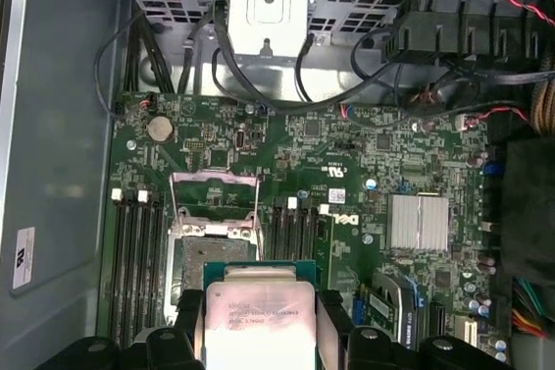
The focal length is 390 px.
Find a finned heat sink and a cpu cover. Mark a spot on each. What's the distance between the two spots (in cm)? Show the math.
Finned heat sink: pixel (416, 222), depth ≈ 30.0 cm
Cpu cover: pixel (214, 199), depth ≈ 31.3 cm
Difference in the image plane ≈ 15.8 cm
Depth difference = 31.3 − 30.0 = 1.3 cm
Distance = √(difference in the image plane² + depth difference²) = √(15.8² + 1.3²) = 15.9 cm
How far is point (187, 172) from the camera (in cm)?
31.4
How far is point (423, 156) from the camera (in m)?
0.312
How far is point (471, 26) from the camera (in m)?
0.243
